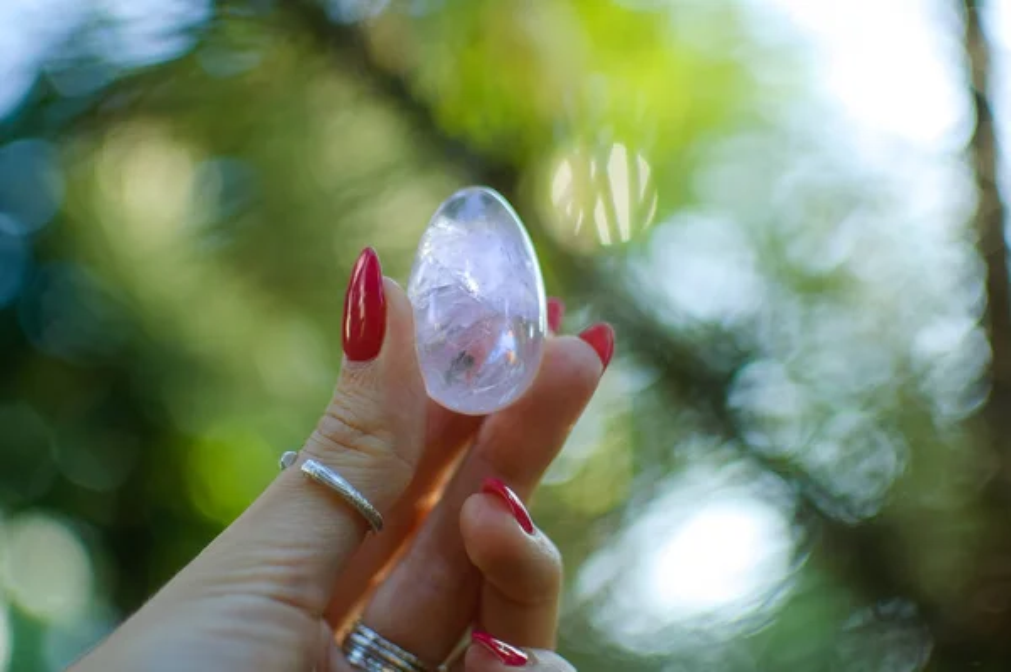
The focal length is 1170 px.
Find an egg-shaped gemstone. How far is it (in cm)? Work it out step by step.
Pixel: (477, 304)
Edge pixels: (474, 187), (481, 413)
Apparent size = √((481 − 474)² + (413 − 187)²) = 226 px
Physical size ≈ 4.1 cm
Distance from the camera = focal length × physical size ÷ apparent size = 1170 × 4.1 ÷ 226 = 21.2 cm
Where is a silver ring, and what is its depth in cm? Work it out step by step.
Pixel: (337, 487)
Edge pixels: (287, 452), (381, 521)
Apparent size = √((381 − 287)² + (521 − 452)²) = 117 px
Physical size ≈ 2.0 cm
Distance from the camera = focal length × physical size ÷ apparent size = 1170 × 2.0 ÷ 117 = 20.0 cm
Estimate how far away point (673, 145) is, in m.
0.29
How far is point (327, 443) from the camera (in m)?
0.20
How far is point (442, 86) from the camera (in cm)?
26.0
